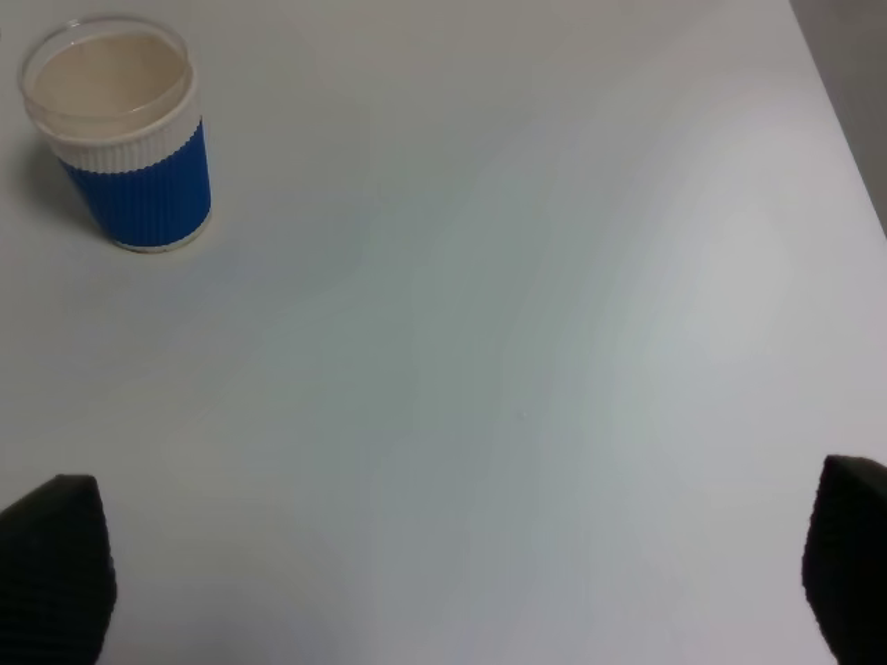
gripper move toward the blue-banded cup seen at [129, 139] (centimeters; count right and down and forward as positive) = (-13.8, -1.4, 27.1)
